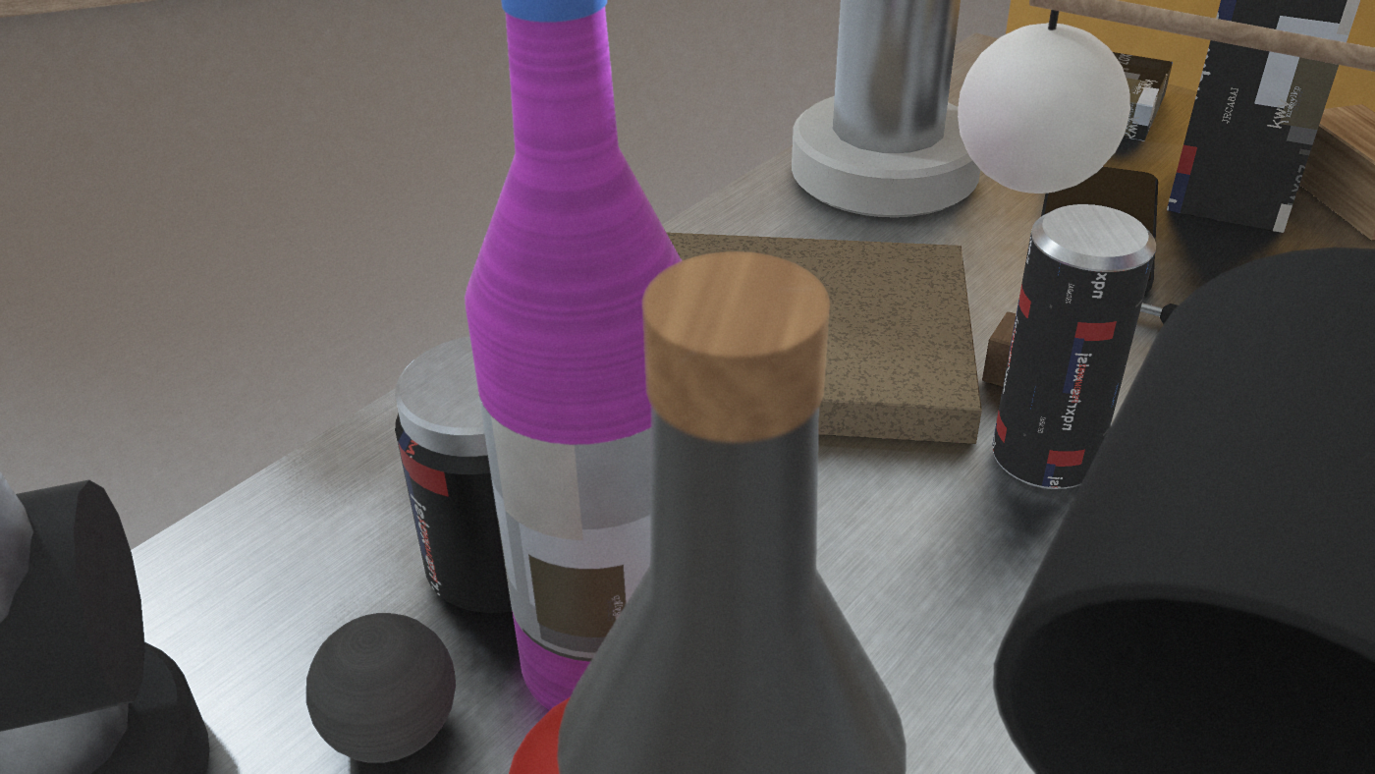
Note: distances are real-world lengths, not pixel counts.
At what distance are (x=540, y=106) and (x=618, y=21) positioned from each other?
2.504 meters

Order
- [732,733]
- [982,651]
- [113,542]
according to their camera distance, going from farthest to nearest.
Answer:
[982,651] → [113,542] → [732,733]

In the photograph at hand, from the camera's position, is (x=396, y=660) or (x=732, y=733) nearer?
(x=732, y=733)

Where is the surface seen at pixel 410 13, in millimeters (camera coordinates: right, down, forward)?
(-639, -861, 2797)

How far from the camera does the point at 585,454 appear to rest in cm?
40.2

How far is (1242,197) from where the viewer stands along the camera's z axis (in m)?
0.783

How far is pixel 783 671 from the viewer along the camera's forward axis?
22.6 centimetres

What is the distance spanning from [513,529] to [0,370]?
5.198 feet

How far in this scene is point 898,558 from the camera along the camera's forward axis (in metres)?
0.563

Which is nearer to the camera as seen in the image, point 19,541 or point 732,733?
point 732,733

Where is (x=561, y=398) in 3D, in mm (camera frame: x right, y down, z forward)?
(-40, 4, 388)

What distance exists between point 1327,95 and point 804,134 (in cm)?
32.0

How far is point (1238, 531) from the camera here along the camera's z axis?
0.175 metres

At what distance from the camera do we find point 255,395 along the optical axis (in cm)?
167.8

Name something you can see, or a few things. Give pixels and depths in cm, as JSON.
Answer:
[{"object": "ball", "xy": [1043, 108], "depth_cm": 39.0}]

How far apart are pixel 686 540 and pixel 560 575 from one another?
23.7 centimetres

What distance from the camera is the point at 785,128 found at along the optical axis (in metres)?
2.302

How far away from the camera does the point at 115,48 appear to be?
104.68 inches
